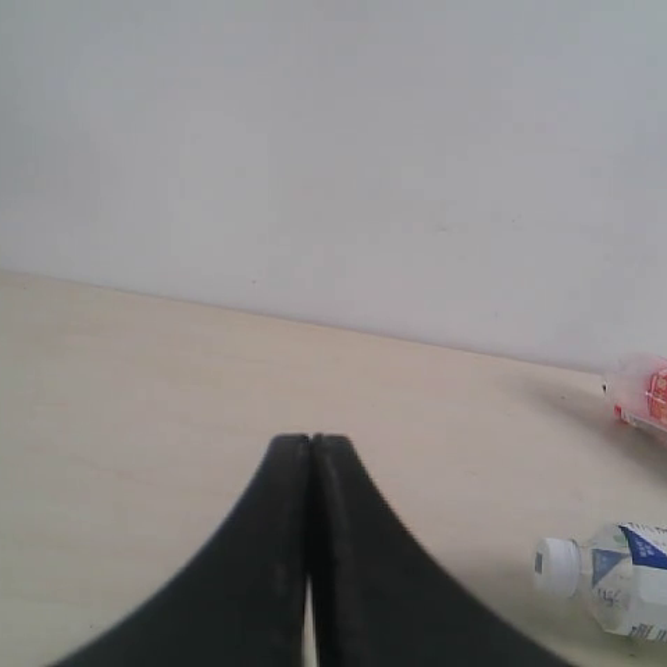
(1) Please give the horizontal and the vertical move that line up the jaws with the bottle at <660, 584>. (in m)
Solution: Right 0.185 m and down 0.198 m
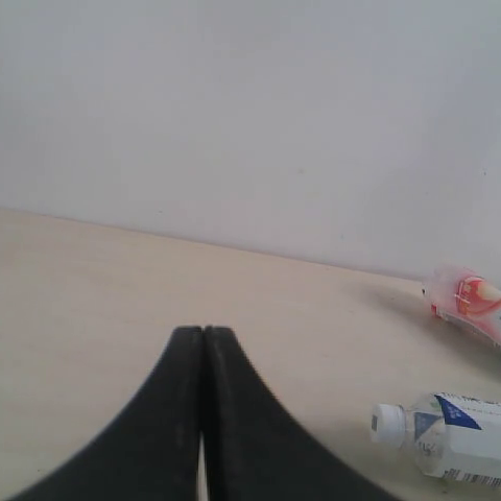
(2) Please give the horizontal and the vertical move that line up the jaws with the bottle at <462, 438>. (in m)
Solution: Right 0.183 m and down 0.198 m
